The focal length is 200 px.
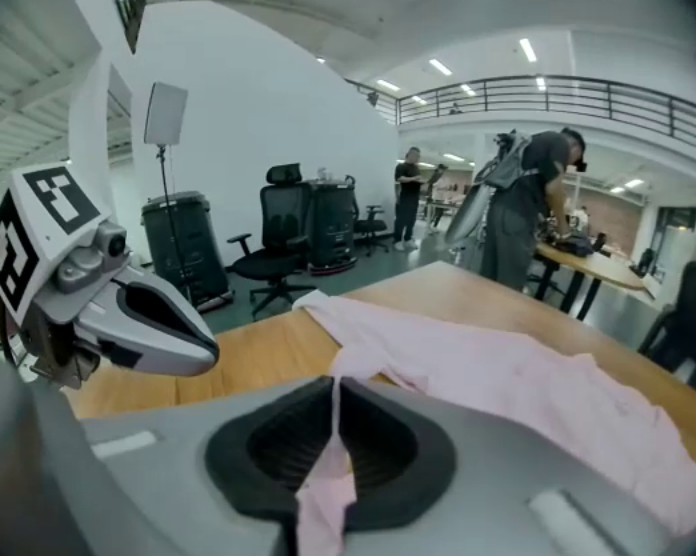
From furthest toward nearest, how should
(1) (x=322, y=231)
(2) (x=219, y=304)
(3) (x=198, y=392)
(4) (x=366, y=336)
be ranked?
(1) (x=322, y=231) > (2) (x=219, y=304) > (4) (x=366, y=336) > (3) (x=198, y=392)

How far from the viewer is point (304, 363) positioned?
27.8 centimetres

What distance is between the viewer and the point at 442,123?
12.886ft

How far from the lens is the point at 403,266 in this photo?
2724mm

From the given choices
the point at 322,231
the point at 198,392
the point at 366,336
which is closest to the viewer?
the point at 198,392

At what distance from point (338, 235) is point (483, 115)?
428.2 cm

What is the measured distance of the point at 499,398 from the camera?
0.196 m

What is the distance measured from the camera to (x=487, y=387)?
0.214m

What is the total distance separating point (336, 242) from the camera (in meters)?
2.319

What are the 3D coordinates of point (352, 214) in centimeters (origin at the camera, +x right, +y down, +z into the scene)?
(5.9, -76.9, 235.7)

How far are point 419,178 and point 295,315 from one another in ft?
10.318

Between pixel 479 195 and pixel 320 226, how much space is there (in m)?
1.531

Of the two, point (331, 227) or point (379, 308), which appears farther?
point (331, 227)

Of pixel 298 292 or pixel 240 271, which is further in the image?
pixel 298 292

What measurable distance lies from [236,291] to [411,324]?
2.091m

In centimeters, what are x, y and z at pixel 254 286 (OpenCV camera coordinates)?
(-104.8, 8.9, 210.9)

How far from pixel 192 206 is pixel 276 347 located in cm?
171.7

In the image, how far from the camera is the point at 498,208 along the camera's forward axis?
39.61 inches

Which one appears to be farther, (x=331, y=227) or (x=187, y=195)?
(x=331, y=227)

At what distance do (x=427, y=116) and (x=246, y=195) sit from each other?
5238 mm

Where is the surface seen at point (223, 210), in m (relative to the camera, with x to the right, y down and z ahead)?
(-1.360, -0.753, 1.920)

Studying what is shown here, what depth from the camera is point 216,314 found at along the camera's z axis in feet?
5.276

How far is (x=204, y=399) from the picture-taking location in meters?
0.205
